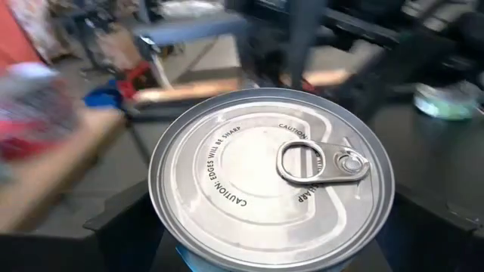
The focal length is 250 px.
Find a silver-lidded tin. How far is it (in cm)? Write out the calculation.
Location: (272, 181)
Edge pixels: (148, 180), (394, 180)
Span in pixels = 394 - 148 = 246 px
Real span ≈ 8.4 cm
Depth = focal length × real span / span in pixels = 250 × 8.4 / 246 = 8.5 cm
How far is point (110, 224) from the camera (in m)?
0.063
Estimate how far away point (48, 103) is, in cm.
22.5
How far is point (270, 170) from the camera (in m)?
0.088
